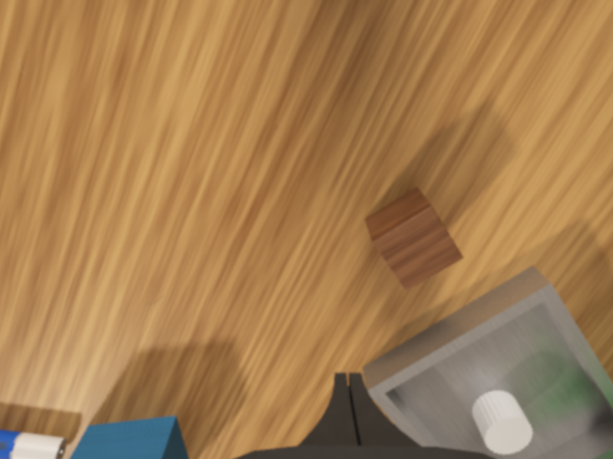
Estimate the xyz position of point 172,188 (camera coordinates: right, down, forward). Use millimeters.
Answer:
(-60, -18, 216)

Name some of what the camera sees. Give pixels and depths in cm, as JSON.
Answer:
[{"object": "cap", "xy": [501, 422], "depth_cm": 23.8}, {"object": "battery", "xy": [11, 445], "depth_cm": 25.6}, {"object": "block", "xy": [413, 239], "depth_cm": 19.5}, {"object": "tray", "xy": [513, 370], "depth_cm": 25.0}]

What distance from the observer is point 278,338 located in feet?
0.806

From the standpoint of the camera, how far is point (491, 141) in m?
0.208

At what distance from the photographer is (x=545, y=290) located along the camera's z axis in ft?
0.705

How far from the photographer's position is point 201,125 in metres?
0.205

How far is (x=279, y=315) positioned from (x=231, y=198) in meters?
0.065

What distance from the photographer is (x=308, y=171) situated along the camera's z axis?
21.3 cm

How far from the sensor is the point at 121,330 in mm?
243

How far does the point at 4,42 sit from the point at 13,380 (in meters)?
0.169

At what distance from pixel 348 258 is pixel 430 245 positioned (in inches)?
1.80

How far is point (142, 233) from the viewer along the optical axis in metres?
0.224

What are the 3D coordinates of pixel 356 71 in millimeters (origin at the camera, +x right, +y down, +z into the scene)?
(21, -65, 197)

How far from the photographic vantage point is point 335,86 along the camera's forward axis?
0.200 meters

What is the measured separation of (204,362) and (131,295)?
52mm
